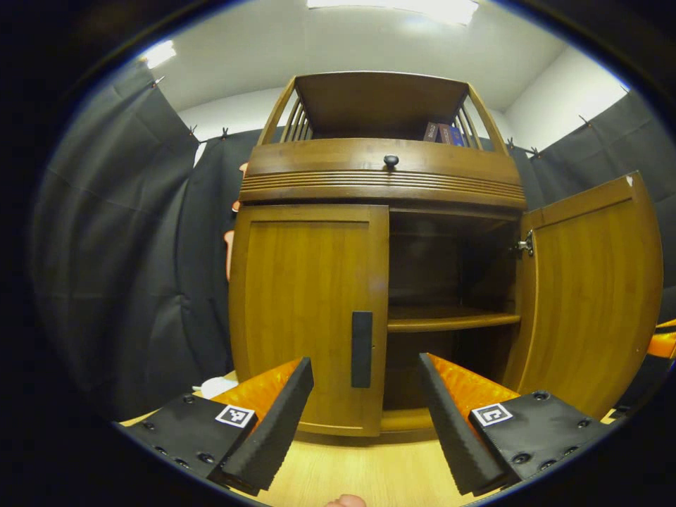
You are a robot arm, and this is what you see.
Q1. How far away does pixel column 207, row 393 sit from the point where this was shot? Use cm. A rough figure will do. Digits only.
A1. 43

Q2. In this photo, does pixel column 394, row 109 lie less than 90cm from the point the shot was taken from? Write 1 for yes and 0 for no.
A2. 1

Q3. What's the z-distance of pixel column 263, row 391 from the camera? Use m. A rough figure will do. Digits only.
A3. 0.09

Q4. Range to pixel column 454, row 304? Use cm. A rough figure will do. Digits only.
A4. 66

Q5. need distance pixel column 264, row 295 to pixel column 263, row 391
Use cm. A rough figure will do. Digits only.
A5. 28

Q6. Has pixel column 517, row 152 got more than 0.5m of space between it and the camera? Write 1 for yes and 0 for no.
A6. 1

